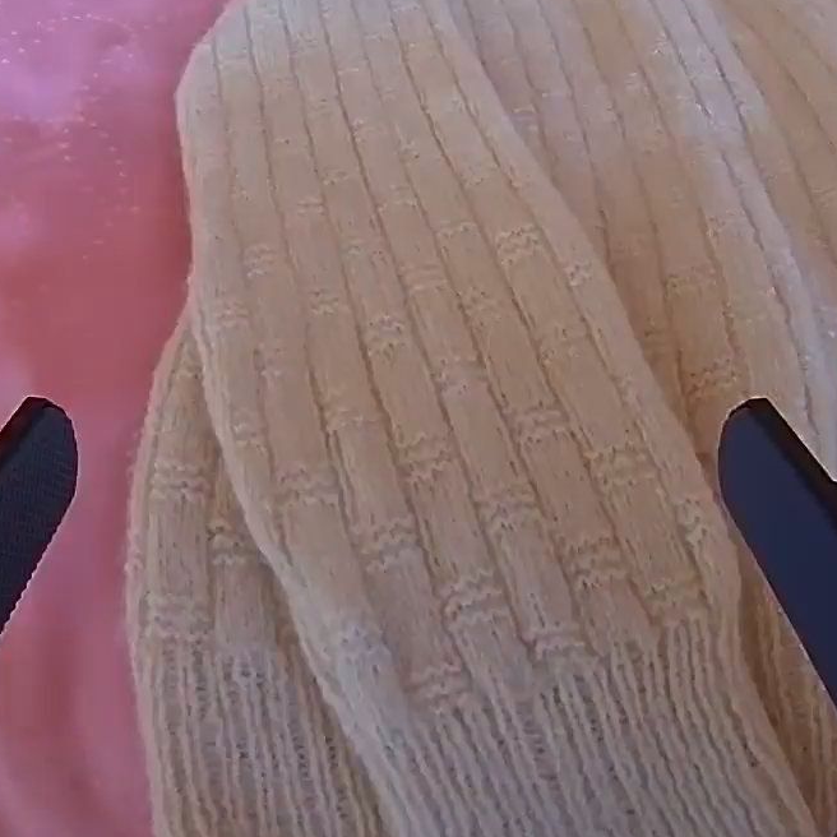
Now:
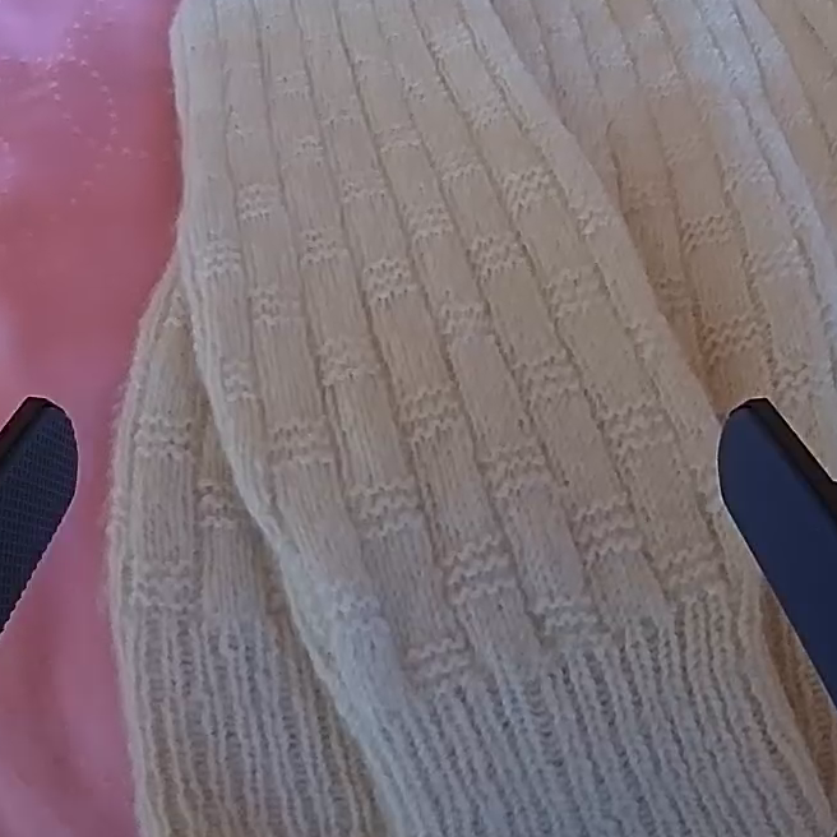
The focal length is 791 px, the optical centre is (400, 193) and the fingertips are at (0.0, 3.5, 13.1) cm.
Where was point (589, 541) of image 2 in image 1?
[577, 572]
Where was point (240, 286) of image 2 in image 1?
[247, 339]
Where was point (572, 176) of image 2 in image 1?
[559, 232]
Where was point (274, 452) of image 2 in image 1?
[281, 493]
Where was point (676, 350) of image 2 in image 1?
[659, 393]
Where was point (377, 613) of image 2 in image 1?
[379, 639]
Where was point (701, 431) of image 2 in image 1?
[682, 469]
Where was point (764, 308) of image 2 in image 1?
[743, 351]
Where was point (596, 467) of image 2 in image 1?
[583, 503]
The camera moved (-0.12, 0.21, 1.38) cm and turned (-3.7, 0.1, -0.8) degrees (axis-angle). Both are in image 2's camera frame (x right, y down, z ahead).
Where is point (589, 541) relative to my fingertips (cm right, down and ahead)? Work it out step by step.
Same point in image 1: (577, 572)
Lens distortion: too large to triangulate
Depth by eye ≈ 15.1 cm
Right of the camera ≈ 4.0 cm
Down from the camera ≈ 7.3 cm
From the fingertips = (right, down, depth) - fingertips = (4.0, 7.3, 15.1) - (0.0, 3.5, 13.1) = (4.0, 3.8, 2.0) cm
Would closing now pinch that exact spot? no
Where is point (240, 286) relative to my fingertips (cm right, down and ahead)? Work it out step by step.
Same point in image 1: (247, 339)
Lens distortion: small
Without the rotation = (247, 339) rotated by (3.7, -0.1, 0.8) degrees = (245, 285)
Shift in x = 245 - 240 = 5 px, too small to triangulate
Depth by eye ≈ 20.3 cm
Right of the camera = (x - centre x) * depth / focal length = (240 - 400) * 20.3 / 791 = -4.1 cm
Down from the camera = (y - centre y) * depth / focal length = (286 - 193) * 20.3 / 791 = 2.4 cm
From the fingertips = (right, down, depth) - fingertips = (-4.1, 2.4, 20.3) - (0.0, 3.5, 13.1) = (-4.1, -1.1, 7.2) cm
Would closing now pinch that exact spot? no
